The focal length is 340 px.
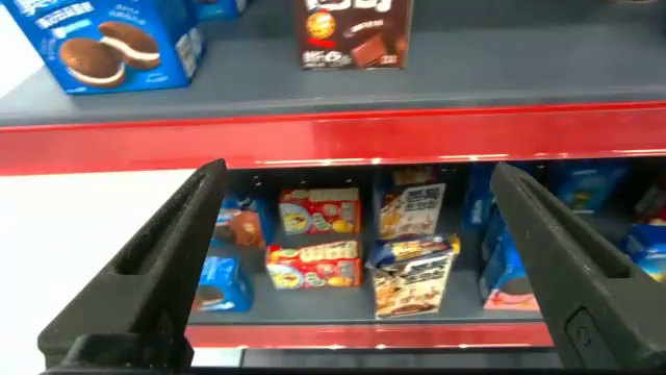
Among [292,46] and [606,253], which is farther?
[292,46]

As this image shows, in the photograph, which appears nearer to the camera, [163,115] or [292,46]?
[163,115]

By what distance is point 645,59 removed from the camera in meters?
0.281

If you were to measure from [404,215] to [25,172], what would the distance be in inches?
19.18

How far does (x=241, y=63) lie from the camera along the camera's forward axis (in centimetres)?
31.5

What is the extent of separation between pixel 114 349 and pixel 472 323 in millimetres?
582

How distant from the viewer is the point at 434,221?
601mm

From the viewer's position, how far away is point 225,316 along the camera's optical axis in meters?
0.568

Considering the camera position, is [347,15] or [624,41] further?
[624,41]

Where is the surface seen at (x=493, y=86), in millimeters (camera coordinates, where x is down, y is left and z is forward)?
(-81, -126, 264)

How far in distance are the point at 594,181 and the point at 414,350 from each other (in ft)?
1.392

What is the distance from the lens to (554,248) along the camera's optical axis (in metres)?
0.091

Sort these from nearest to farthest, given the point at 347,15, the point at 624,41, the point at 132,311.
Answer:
the point at 132,311, the point at 347,15, the point at 624,41

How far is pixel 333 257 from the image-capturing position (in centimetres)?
53.7

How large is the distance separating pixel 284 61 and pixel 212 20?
0.152 metres

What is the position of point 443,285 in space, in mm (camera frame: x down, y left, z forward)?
(141, -165, 502)

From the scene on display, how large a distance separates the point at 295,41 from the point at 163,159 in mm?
173

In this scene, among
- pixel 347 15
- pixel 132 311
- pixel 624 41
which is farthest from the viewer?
pixel 624 41

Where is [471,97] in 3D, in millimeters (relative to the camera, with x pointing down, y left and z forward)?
(-71, -105, 256)

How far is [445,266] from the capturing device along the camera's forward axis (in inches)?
18.45

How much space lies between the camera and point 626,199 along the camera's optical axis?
0.628 metres

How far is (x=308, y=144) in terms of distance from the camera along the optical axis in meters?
0.265

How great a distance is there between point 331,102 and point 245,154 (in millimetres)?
79
